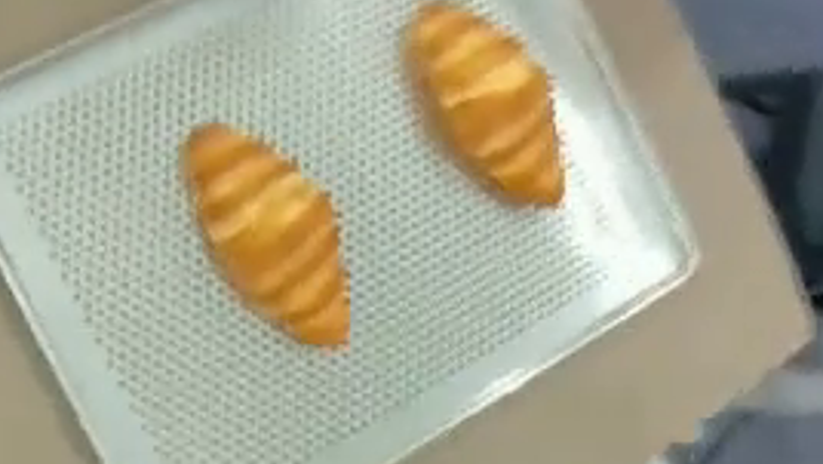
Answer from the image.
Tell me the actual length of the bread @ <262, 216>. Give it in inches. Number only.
5
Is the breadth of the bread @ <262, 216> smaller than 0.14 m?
Yes.
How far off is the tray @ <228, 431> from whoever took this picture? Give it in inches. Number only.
25
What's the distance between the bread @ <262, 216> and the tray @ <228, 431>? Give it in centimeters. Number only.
13
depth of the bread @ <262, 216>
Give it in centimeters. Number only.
61
